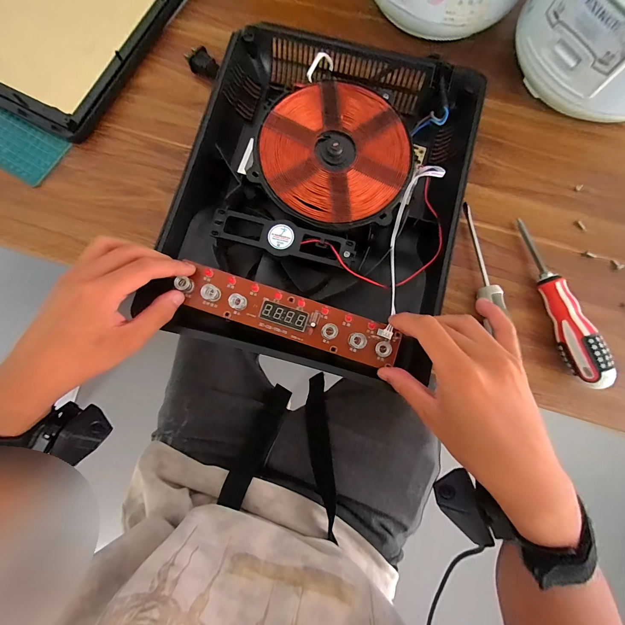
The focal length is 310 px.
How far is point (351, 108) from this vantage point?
31.2cm

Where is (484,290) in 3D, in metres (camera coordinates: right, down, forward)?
(0.178, -0.023, 0.317)

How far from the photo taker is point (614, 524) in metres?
0.947

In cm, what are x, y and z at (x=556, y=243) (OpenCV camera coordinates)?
(27.9, -7.9, 35.1)

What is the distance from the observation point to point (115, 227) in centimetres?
34.6

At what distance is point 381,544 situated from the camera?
412 millimetres

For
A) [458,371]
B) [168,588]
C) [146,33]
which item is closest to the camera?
[458,371]

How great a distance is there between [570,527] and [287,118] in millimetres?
395

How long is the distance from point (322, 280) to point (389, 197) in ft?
0.347

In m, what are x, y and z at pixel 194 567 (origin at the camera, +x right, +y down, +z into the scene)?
(-0.099, 0.214, 0.259)

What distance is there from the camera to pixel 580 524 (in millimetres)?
201

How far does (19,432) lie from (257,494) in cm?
26.4

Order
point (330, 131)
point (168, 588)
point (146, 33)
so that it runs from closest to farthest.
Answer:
point (168, 588)
point (330, 131)
point (146, 33)

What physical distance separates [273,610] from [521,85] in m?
0.626

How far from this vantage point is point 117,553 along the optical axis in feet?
0.907

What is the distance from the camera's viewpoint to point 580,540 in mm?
195

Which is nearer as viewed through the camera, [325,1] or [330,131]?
[330,131]

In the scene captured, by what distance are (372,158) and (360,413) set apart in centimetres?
37.3

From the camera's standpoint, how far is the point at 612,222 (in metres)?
0.350

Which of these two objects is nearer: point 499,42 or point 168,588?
point 168,588

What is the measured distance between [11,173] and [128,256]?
0.255 meters

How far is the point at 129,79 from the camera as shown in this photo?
369 mm
